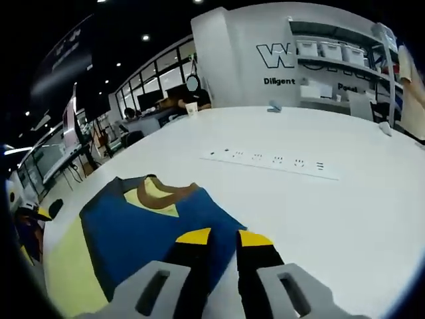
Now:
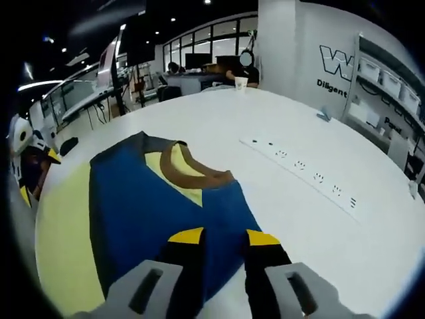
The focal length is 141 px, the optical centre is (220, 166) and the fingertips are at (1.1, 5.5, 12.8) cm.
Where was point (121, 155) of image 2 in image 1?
[105, 201]
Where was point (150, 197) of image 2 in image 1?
[136, 224]
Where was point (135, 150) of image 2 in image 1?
[114, 193]
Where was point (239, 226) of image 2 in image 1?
[210, 219]
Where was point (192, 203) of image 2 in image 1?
[170, 216]
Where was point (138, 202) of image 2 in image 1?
[127, 232]
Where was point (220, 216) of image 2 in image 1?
[193, 218]
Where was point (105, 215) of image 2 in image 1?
[104, 252]
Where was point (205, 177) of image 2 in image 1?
[175, 194]
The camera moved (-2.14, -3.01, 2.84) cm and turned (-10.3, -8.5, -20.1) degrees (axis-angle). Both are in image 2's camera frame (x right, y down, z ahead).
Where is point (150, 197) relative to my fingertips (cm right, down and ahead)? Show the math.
Match in image 1: (136, 224)
Lens distortion: large, but it has little effect on this depth
Corrected for the turn = (136, 224) rotated by (10.3, 8.5, 20.1) degrees = (156, 169)
Shift in y = 169 - 197 = -28 px
Pixels from centre = 169 - 166 = 3 px
Depth = (focal length * move down - pixels from centre * move ahead) / shift = (141 * (-3.01) - 3 * 2.84) / (-28) = (-424.41 - 8.52) / (-28) = -432.93 / (-28) = 15.5 cm
Right of the camera ≈ -8.6 cm
Down from the camera ≈ 3.7 cm
From the fingertips = (right, down, depth) - fingertips = (-8.6, 3.7, 15.5) - (1.1, 5.5, 12.8) = (-9.7, -1.8, 2.7) cm
Would closing now pinch that exact spot? no
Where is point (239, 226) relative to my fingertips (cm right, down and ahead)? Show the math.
Match in image 1: (210, 219)
Lens distortion: small
Corrected for the turn = (210, 219) rotated by (10.3, 8.5, 20.1) degrees = (218, 189)
Shift in y = 189 - 226 = -37 px
Pixels from centre = 189 - 166 = 23 px
Depth = (focal length * move down - pixels from centre * move ahead) / shift = (141 * (-3.01) - 23 * 2.84) / (-37) = (-424.41 - 65.32) / (-37) = -489.73 / (-37) = 13.2 cm
Right of the camera ≈ 1.9 cm
Down from the camera ≈ 6.0 cm
From the fingertips = (right, down, depth) - fingertips = (1.9, 6.0, 13.2) - (1.1, 5.5, 12.8) = (0.8, 0.5, 0.4) cm
Would closing now pinch that exact spot? yes
